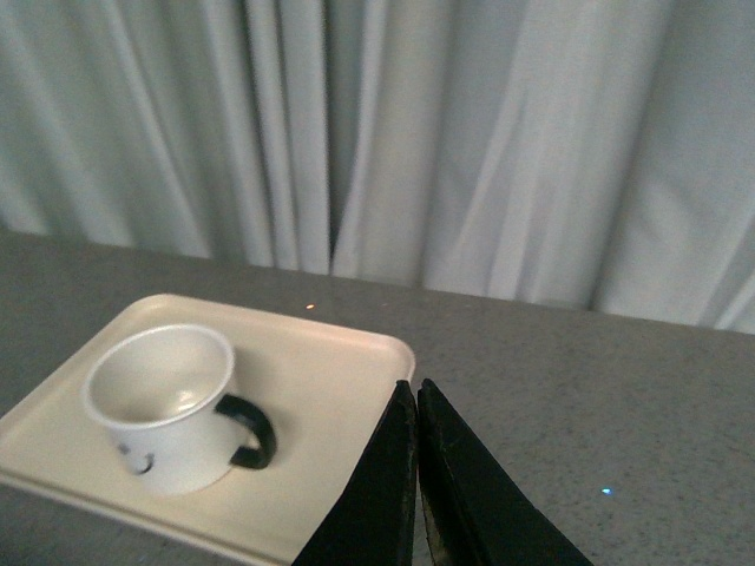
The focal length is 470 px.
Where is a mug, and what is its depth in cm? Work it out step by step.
Pixel: (161, 389)
Endpoints: (136, 333), (210, 483)
Apparent size = √((210 − 136)² + (483 − 333)²) = 167 px
Real size ≈ 11.9 cm
Depth = focal length × real size ÷ apparent size = 470 × 11.9 ÷ 167 = 33.5 cm
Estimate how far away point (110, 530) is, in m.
0.309
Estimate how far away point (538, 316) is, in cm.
49.9
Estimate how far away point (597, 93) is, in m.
0.394
